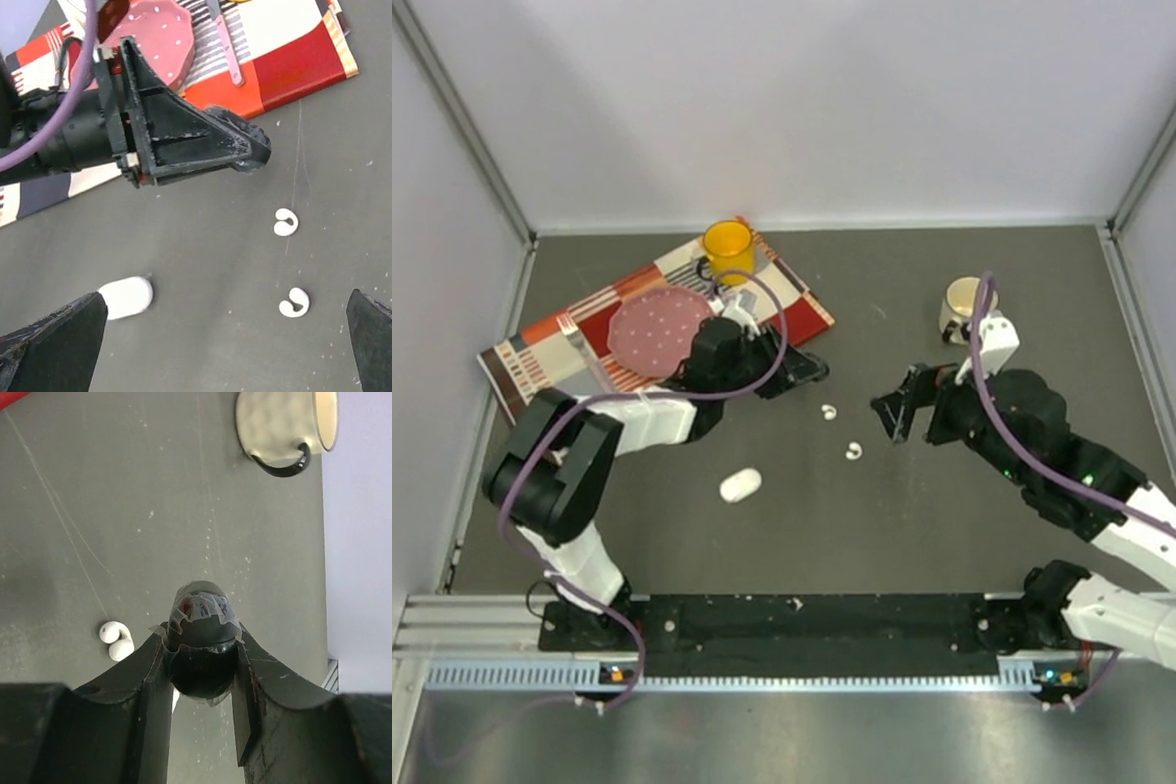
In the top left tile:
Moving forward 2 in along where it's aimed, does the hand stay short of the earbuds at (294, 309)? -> yes
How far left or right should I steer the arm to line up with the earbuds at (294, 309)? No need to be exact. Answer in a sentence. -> Measured left/right from the fingertips, the earbuds at (294, 309) sits 6 cm to the right.
